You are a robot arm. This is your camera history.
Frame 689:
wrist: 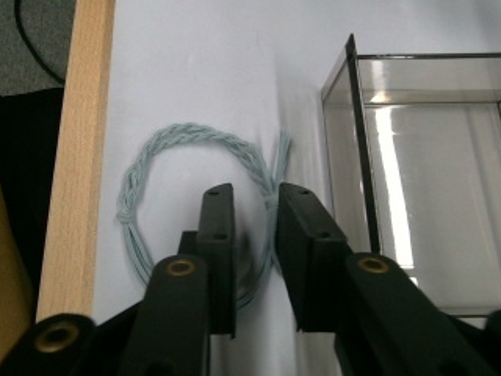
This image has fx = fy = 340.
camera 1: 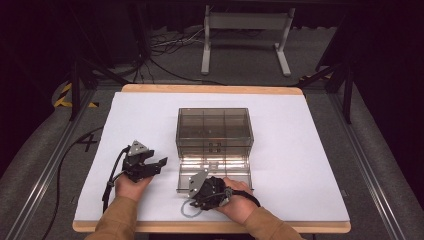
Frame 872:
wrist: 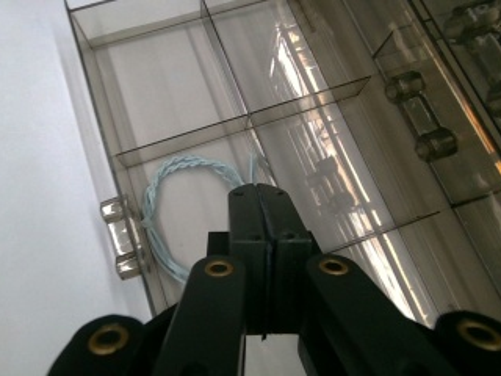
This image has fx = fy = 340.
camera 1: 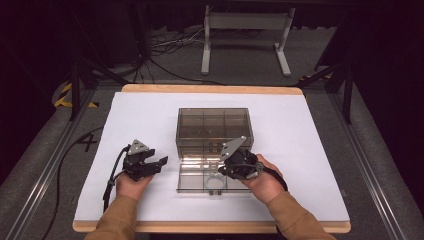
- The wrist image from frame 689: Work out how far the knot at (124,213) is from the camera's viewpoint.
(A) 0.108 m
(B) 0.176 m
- (A)
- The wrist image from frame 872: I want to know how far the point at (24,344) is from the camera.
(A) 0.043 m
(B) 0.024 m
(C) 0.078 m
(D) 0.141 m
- (D)
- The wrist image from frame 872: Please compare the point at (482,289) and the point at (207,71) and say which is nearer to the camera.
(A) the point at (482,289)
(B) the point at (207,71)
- (A)
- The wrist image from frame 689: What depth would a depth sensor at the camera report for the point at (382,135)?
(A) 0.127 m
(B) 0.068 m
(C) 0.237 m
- (A)
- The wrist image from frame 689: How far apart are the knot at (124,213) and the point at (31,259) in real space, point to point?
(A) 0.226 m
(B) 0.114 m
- (B)
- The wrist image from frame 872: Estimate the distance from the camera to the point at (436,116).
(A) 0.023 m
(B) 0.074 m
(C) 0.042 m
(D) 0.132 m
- (D)
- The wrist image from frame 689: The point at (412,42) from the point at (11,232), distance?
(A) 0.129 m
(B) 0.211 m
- (B)
